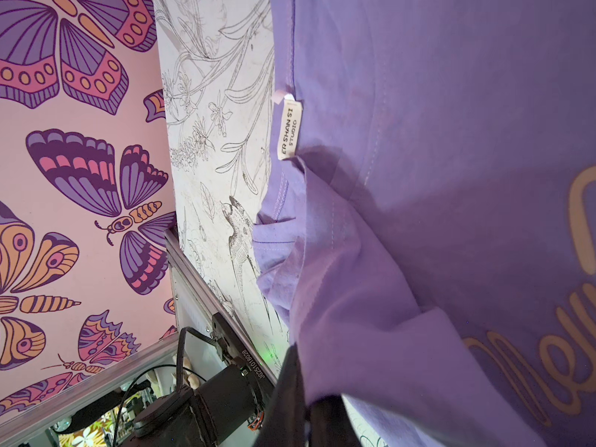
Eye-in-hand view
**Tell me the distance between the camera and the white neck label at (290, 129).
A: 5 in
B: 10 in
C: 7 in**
C

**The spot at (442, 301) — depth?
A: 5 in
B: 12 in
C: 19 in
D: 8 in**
A

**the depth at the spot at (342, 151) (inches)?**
6 in

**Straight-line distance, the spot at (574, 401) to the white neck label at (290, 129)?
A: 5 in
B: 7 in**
B

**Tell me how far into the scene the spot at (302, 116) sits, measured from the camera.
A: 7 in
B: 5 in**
A

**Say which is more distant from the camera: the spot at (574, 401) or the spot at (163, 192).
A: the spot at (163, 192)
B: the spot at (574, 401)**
A

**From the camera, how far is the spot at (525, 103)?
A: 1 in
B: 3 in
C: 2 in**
B

